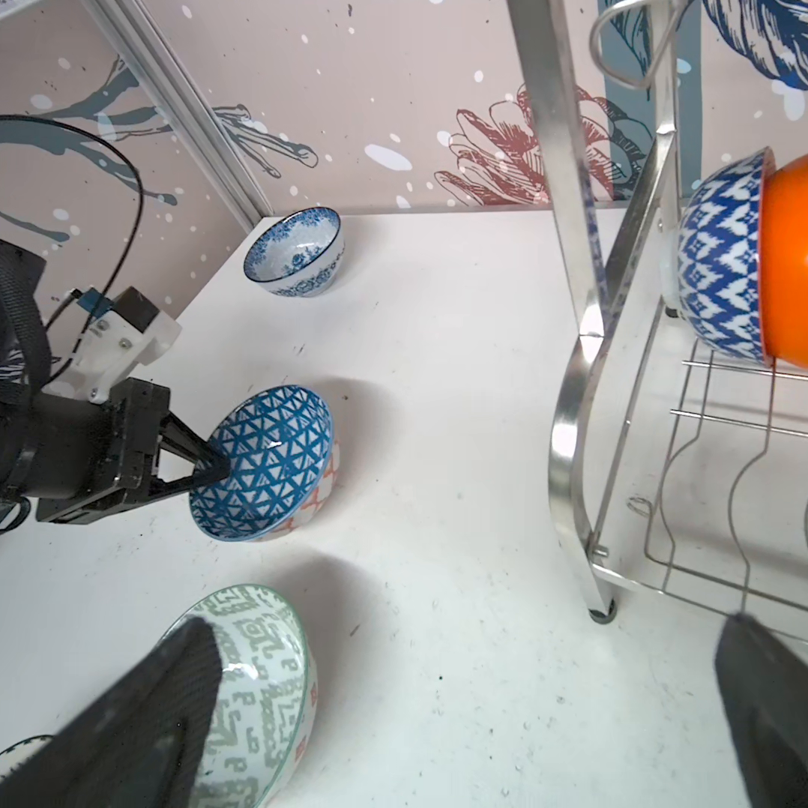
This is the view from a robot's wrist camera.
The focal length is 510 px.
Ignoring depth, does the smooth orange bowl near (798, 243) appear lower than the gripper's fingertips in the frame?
no
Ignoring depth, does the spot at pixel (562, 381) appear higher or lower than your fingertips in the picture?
higher
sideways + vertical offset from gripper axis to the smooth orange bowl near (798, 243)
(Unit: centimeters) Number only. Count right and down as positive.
15.9, -2.2
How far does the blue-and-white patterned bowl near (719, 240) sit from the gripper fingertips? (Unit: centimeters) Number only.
23.2
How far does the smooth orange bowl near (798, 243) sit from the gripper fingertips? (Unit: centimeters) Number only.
23.6
